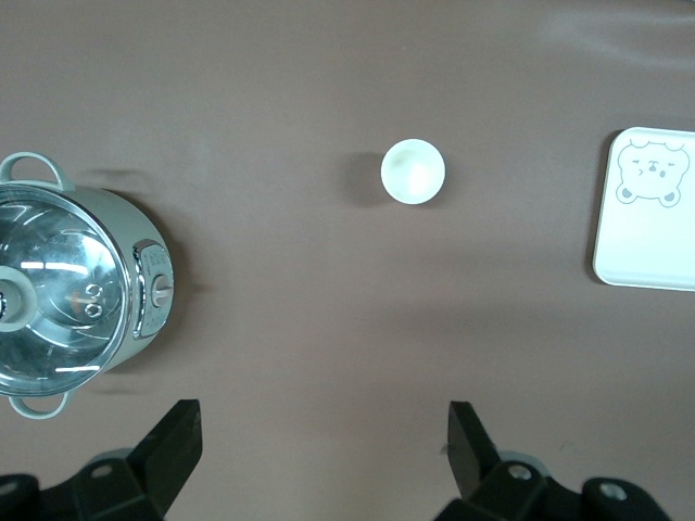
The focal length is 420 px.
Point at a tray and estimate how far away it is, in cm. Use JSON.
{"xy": [646, 217], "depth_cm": 59.7}
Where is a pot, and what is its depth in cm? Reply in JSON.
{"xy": [54, 293], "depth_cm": 54.9}
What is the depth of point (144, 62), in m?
0.568
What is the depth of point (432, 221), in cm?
59.8
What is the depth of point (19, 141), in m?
0.577
